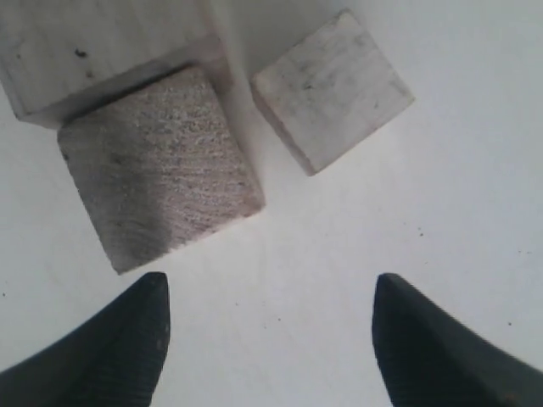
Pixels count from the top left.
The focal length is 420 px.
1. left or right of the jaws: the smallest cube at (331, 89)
right
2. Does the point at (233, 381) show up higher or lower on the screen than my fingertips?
lower
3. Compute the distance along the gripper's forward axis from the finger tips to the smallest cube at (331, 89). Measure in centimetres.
2.9 centimetres
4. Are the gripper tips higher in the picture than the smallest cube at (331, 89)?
no
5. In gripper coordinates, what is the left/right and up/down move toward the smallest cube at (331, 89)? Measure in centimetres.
2.0 centimetres to the right, 5.5 centimetres up
